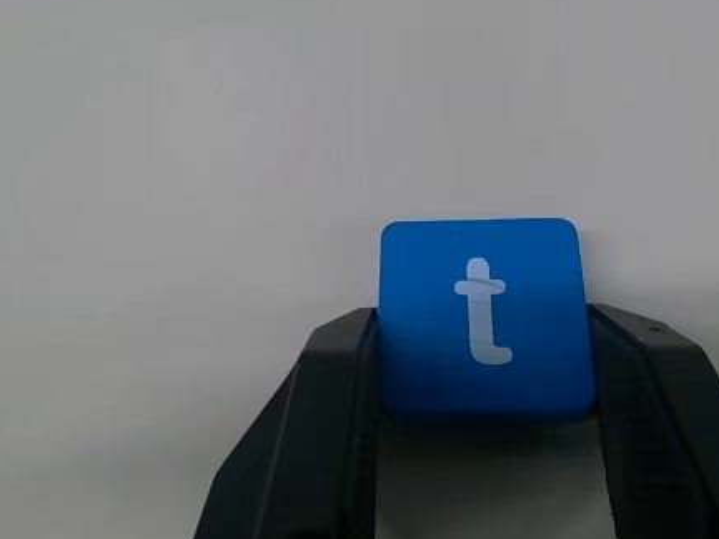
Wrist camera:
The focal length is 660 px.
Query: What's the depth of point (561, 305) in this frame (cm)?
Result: 9.2 cm
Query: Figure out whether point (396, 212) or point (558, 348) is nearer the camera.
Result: point (558, 348)
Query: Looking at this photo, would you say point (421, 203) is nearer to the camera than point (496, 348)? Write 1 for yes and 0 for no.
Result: 0
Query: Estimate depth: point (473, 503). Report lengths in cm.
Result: 9.9 cm
